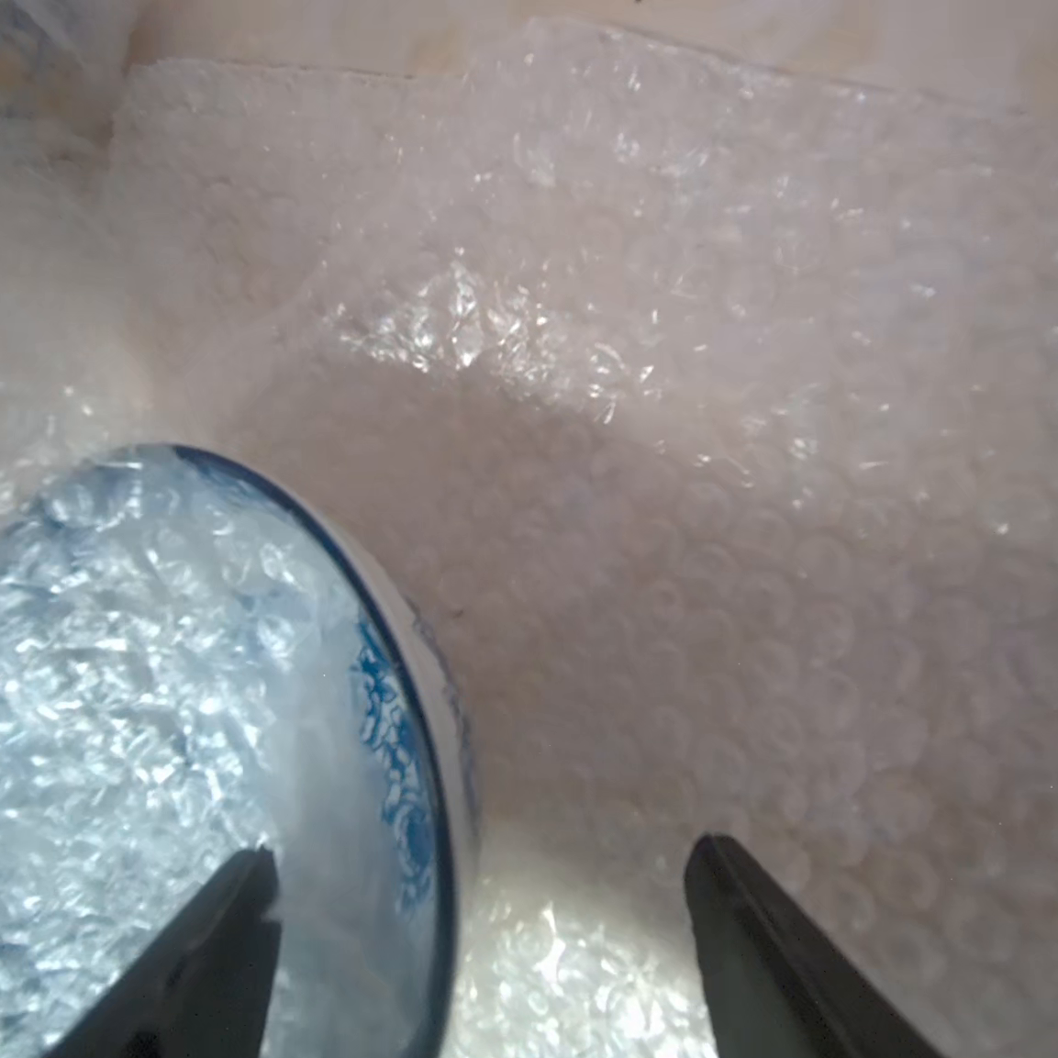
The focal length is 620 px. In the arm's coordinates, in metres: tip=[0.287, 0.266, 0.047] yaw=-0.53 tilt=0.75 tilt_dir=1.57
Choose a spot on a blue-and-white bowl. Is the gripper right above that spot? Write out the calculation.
Blue-and-white bowl: at (388, 723)
Where the gripper would land: (492, 887)
Offset right in the image ≈ -0.008 m
Offset up in the image ≈ 0.024 m
Image right, in the arm's axes = (cos(yaw), sin(yaw)) = (cos(-0.53), sin(-0.53)) = (0.863, -0.506)
Image up, in the arm's axes = (-sin(yaw), cos(yaw)) = (0.506, 0.863)
Move = offset right × image right + offset up × image up = -0.008 × (0.863, -0.506) + 0.024 × (0.506, 0.863) = (0.005, 0.025) m
New position = tip + move = (0.287, 0.266) + (0.005, 0.025) = (0.292, 0.291) m
Distance to move = √(0.005² + 0.025²) = 0.025 m
Lined up (within 0.02 m)? 0.025 ≥ 0.02, so no
